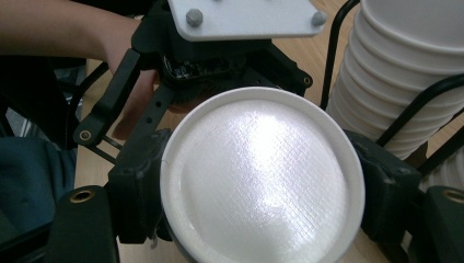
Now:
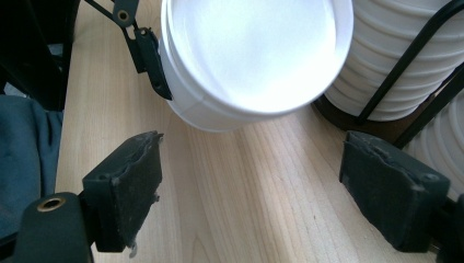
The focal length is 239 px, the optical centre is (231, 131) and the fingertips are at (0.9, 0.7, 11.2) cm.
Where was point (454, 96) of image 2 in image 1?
[459, 149]
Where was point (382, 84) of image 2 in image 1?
[388, 130]
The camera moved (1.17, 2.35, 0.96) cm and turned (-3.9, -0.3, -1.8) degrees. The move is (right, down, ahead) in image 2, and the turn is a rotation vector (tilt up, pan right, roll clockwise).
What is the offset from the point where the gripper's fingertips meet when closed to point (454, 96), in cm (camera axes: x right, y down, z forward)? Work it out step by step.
In image 1: (459, 149)
Lens distortion: small
Without the rotation = (459, 149) rotated by (3.9, 0.3, 1.8) degrees = (460, 140)
Disparity in y = 140 - 96 = 44 px
Pixels from centre = 140 - 131 = 9 px
Depth = (focal length · move down - pixels from centre · move ahead) / disparity = (239 · 2.35 - 9 · 0.96) / 44 = (561.65 - 8.64) / 44 = 553.01 / 44 = 12.6 cm
Right of the camera ≈ 11.9 cm
Down from the camera ≈ -1.8 cm
From the fingertips = (right, down, depth) - fingertips = (11.9, -1.8, 12.6) - (0.9, 0.7, 11.2) = (11.0, -2.5, 1.4) cm
Between the fingers? no
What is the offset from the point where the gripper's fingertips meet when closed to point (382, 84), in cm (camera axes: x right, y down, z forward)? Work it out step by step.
In image 1: (388, 130)
Lens distortion: small
Without the rotation = (388, 130) rotated by (3.9, 0.3, 1.8) degrees = (390, 119)
Disparity in y = 119 - 84 = 35 px
Pixels from centre = 119 - 131 = -12 px
Depth = (focal length · move down - pixels from centre · move ahead) / disparity = (239 · 2.35 - (-12) · 0.96) / 35 = (561.65 - (-11.52)) / 35 = 573.17 / 35 = 16.4 cm
Right of the camera = (x - centre x) · depth / focal length = (382 - 231) · 16.4 / 239 = 10.4 cm
Down from the camera = (y - centre y) · depth / focal length = (84 - 131) · 16.4 / 239 = -3.2 cm
From the fingertips = (right, down, depth) - fingertips = (10.4, -3.2, 16.4) - (0.9, 0.7, 11.2) = (9.5, -3.9, 5.2) cm
Between the fingers? no
